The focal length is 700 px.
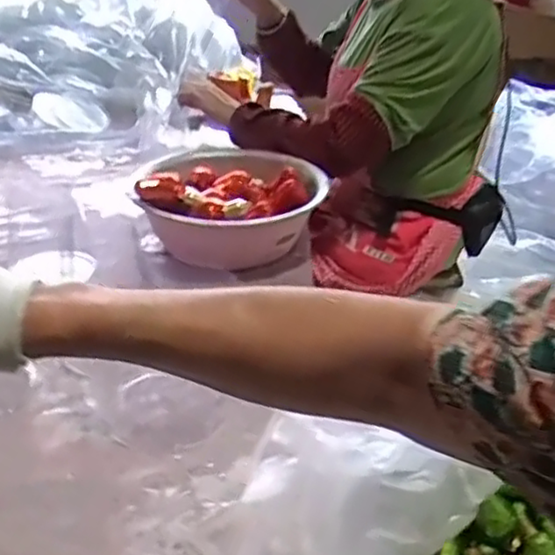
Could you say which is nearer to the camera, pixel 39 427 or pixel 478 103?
pixel 39 427

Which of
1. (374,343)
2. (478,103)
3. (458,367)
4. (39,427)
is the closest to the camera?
(458,367)

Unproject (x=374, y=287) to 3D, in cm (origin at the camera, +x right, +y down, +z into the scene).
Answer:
(17.1, 1.7, 128.1)

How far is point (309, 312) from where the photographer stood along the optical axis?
0.39 m

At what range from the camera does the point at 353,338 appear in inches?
14.97

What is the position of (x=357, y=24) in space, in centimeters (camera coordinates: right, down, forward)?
(13.9, -45.2, 126.8)

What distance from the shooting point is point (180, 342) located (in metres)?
0.39

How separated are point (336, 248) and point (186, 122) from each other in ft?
1.51

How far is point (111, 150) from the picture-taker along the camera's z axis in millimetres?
1399

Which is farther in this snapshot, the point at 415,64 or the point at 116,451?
the point at 415,64

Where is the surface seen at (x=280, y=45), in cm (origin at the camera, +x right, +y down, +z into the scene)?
(0.2, -46.7, 141.1)

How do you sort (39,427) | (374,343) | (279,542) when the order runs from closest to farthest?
1. (374,343)
2. (279,542)
3. (39,427)

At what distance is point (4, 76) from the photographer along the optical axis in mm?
1533

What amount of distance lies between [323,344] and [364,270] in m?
0.89

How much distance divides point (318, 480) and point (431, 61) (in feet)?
2.51

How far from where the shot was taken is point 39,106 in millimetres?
1519

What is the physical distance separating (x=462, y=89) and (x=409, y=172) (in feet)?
0.52

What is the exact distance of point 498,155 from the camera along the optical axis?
221.4cm

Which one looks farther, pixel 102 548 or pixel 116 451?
pixel 116 451

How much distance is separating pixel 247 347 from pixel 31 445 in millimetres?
386

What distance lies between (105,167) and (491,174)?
130.3 centimetres

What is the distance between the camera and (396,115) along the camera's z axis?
1106 mm

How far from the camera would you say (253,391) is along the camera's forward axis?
0.41 m
